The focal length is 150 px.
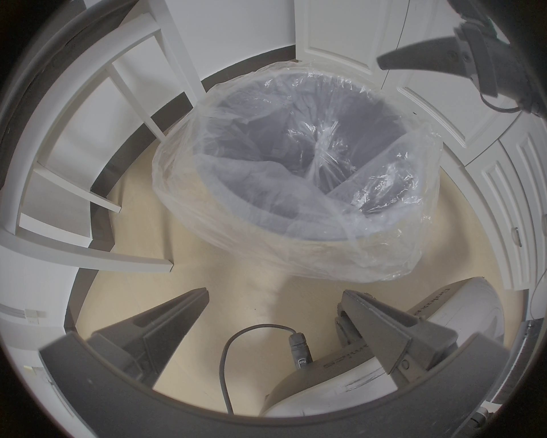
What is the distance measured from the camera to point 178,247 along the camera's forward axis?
0.344 m

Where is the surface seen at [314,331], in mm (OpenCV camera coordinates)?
(89, 243, 265)

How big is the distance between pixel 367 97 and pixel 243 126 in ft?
0.533

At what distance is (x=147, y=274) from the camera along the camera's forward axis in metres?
0.330

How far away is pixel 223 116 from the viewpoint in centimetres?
13.7

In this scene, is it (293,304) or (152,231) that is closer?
(293,304)

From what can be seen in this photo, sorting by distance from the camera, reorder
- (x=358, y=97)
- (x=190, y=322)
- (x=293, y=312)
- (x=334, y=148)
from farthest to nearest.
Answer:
(x=293, y=312) > (x=334, y=148) > (x=358, y=97) > (x=190, y=322)

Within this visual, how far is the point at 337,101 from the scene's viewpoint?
16.3 cm

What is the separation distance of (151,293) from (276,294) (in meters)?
0.354

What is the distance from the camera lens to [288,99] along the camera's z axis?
0.167 meters

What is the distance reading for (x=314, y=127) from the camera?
203 millimetres

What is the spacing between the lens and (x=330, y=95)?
0.160m

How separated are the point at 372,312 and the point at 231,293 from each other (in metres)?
0.309

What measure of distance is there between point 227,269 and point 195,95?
35.2cm

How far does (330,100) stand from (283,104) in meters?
0.068

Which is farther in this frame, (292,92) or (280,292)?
(280,292)

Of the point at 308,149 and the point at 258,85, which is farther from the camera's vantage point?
the point at 308,149

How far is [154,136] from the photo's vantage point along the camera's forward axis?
18.62 inches

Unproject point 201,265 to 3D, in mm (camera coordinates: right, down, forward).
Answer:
(-174, 111, 327)

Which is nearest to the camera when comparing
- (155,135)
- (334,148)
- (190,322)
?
(190,322)

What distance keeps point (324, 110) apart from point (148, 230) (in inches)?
20.91

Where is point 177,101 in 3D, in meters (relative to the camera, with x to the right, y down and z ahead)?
(-0.404, -0.494, 0.444)

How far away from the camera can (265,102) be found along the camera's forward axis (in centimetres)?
15.8
